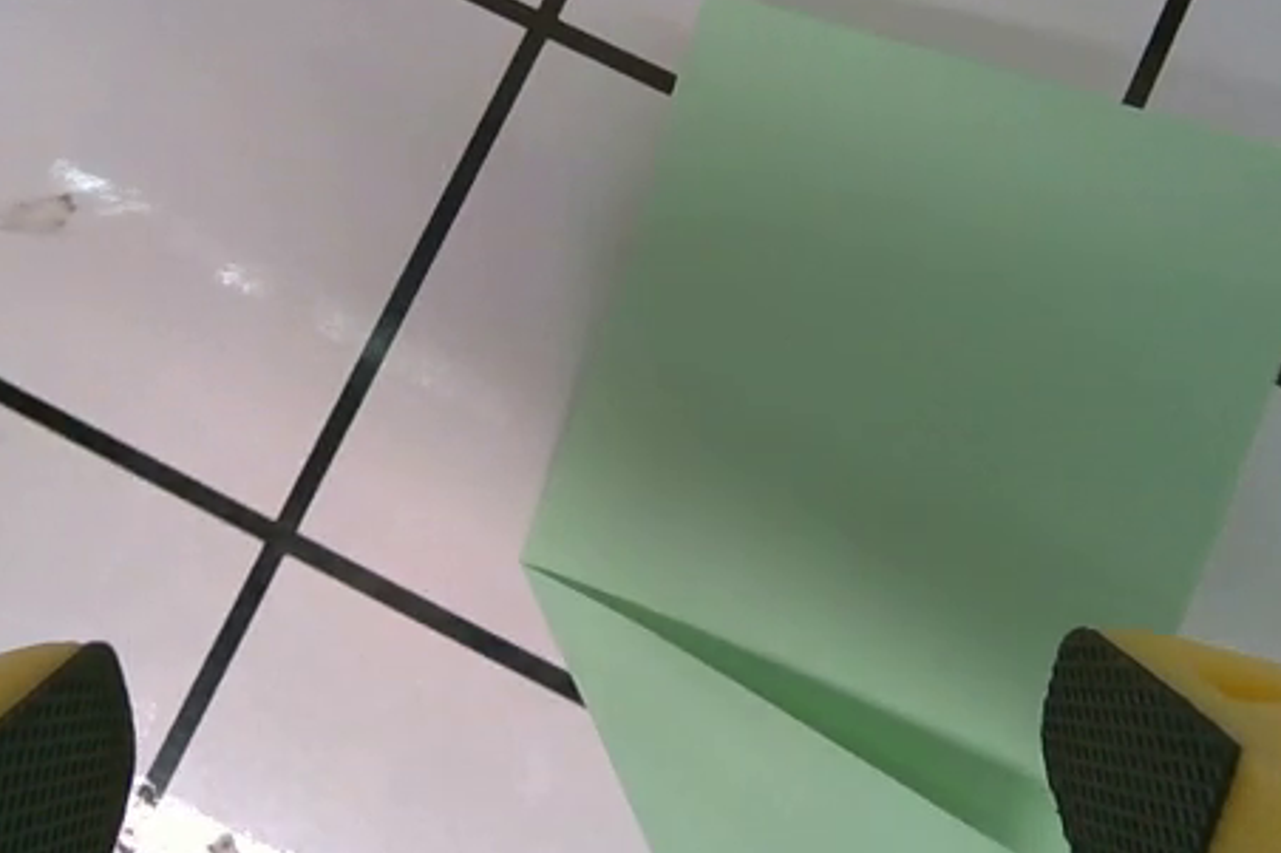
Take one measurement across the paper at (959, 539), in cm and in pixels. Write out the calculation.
True span ≈ 10.5 cm
Endpoints: (573, 410), (1181, 613)
Apparent span = √((1181 - 573)² + (613 - 410)²) = 641 px
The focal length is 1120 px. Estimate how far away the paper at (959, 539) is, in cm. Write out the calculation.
Distance from the camera = focal length · true span / apparent span = 1120 · 10.5 / 641 = 18.3 cm
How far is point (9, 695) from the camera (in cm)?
7.9
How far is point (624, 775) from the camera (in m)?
0.184
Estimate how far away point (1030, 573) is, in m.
0.184
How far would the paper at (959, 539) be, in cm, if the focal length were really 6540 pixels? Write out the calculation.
Distance from the camera = focal length · true span / apparent span = 6540 · 10.5 / 641 = 107.1 cm
